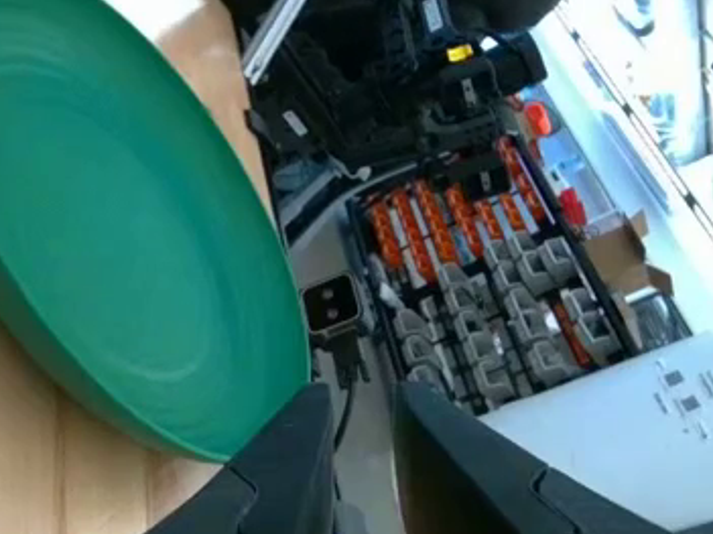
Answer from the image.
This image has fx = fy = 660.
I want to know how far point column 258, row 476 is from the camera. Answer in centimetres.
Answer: Looks like 6.9 cm.
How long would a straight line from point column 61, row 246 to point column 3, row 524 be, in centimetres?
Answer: I'd say 12.3 cm.
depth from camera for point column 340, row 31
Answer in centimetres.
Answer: Around 80.8 cm.
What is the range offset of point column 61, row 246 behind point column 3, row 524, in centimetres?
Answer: Roughly 8.7 cm.
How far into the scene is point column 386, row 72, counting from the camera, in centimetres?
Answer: That's 83.3 cm.
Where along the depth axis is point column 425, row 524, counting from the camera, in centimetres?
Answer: 8.3 cm, roughly.
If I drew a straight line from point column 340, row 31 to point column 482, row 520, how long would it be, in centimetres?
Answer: roughly 80.4 cm
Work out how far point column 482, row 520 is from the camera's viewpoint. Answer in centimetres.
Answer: Point column 482, row 520 sits about 6.6 cm away.
